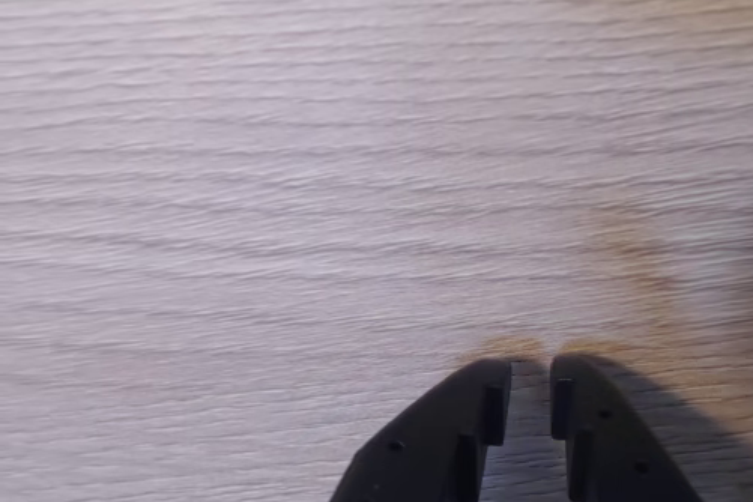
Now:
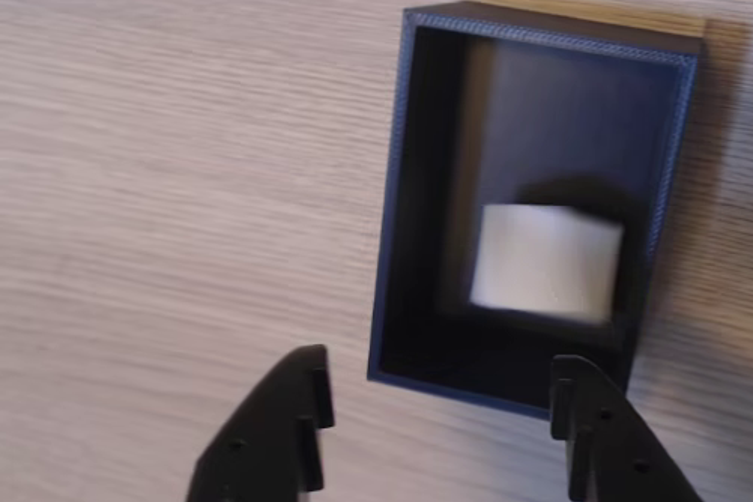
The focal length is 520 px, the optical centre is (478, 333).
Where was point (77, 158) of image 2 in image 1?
out of view
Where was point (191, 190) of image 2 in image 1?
out of view
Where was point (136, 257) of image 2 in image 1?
out of view
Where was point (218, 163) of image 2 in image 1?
out of view
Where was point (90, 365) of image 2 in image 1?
out of view
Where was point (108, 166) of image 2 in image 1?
out of view
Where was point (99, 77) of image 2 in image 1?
out of view
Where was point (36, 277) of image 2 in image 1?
out of view
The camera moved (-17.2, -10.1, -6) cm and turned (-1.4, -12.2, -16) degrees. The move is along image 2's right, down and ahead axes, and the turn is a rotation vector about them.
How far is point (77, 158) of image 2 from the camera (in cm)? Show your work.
Same point in image 1: out of view, so can't triangulate
Estimated depth ≈ 20.9 cm
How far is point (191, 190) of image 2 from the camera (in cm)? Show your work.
Same point in image 1: out of view, so can't triangulate
Estimated depth ≈ 20.0 cm
